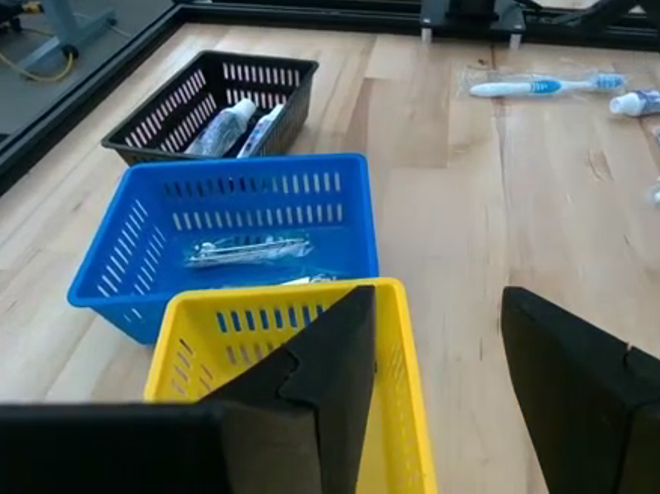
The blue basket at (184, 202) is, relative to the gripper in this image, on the left.
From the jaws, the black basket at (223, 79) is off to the left as seen in the photo.
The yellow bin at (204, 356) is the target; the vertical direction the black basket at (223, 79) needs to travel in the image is down.
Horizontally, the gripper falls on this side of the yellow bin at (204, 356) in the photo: right
